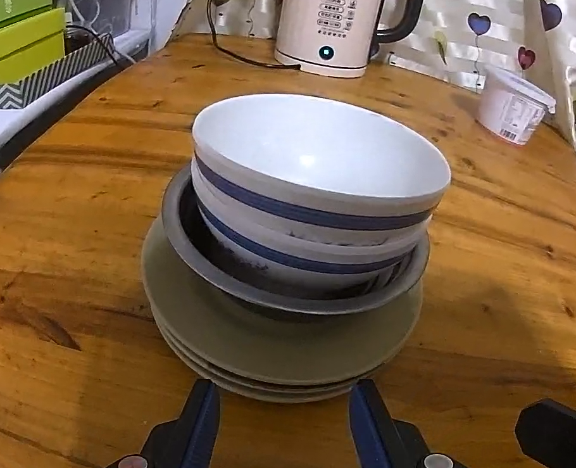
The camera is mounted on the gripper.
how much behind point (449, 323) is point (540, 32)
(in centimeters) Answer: The extra depth of point (540, 32) over point (449, 323) is 33.7 centimeters.
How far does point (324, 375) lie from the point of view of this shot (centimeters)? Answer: The camera's distance to point (324, 375) comes out to 15.5 centimeters.
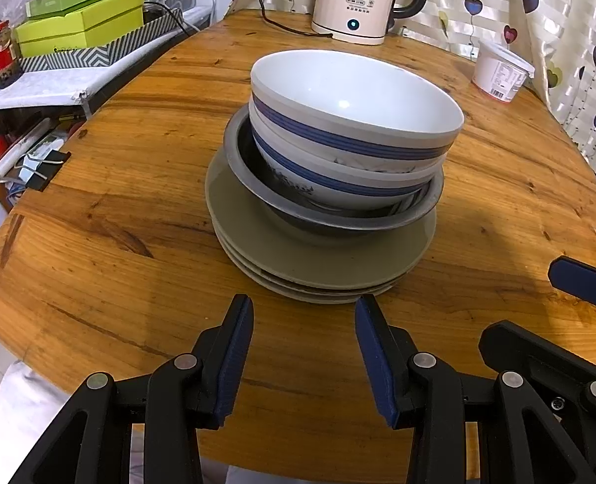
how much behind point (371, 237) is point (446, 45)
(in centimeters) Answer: The extra depth of point (446, 45) over point (371, 237) is 37.9 centimeters.
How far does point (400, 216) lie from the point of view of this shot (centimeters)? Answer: The camera's distance to point (400, 216) comes out to 13.9 centimeters.
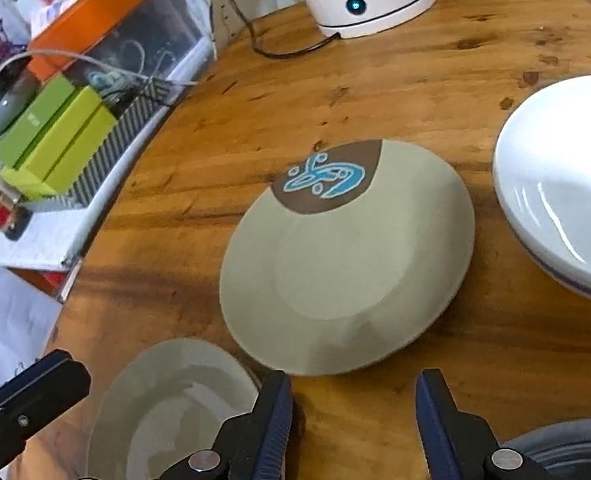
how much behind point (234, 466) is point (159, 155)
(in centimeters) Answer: The extra depth of point (159, 155) over point (234, 466) is 38.3 centimeters.
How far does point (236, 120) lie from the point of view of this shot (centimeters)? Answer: The camera's distance to point (236, 120) comes out to 40.6 centimeters.
